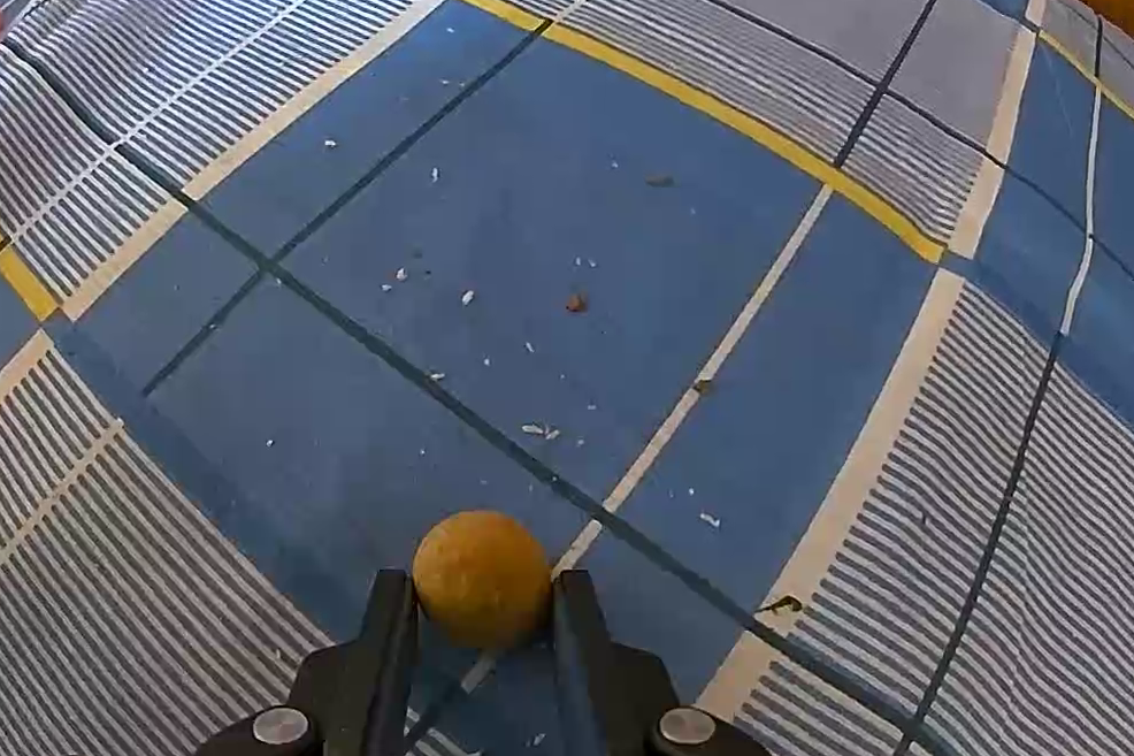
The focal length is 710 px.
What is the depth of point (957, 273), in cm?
15.0
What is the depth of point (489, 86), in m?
0.18
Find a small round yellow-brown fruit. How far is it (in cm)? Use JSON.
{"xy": [480, 566], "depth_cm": 11.3}
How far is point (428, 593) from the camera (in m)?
0.11
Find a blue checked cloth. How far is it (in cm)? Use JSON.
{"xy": [607, 177], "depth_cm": 16.6}
